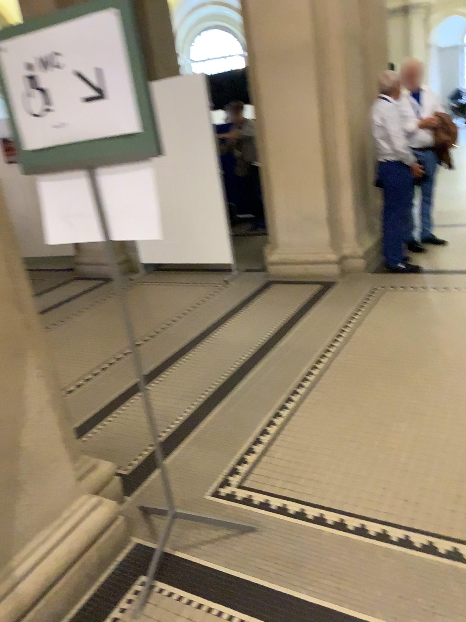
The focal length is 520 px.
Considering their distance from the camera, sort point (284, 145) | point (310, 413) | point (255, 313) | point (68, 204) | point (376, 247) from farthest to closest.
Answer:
1. point (376, 247)
2. point (284, 145)
3. point (255, 313)
4. point (310, 413)
5. point (68, 204)

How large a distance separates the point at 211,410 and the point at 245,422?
0.24 metres

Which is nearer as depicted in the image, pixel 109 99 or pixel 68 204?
pixel 109 99

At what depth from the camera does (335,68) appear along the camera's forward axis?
4348mm

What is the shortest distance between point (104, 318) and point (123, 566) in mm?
2950

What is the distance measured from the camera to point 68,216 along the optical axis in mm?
1611

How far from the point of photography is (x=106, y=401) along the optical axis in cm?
313

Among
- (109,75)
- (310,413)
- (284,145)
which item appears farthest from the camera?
(284,145)

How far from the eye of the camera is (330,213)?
15.4 ft

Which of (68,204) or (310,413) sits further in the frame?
(310,413)

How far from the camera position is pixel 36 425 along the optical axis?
172 cm

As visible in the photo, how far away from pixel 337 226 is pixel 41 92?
362 cm

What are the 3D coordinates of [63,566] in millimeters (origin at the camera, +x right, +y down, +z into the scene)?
(-580, 871, 1754)

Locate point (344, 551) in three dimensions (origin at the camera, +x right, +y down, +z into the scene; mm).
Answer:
(393, 859, 1834)

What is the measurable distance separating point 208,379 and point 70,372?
41.1 inches

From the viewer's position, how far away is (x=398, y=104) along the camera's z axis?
4230mm

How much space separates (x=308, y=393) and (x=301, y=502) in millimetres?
861

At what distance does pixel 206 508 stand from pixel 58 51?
1739 mm

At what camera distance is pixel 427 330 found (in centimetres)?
341

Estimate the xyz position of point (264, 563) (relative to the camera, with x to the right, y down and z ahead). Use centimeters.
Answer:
(11, 90, 183)

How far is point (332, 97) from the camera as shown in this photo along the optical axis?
440 cm

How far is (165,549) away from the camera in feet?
6.37

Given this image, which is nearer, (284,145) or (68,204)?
(68,204)
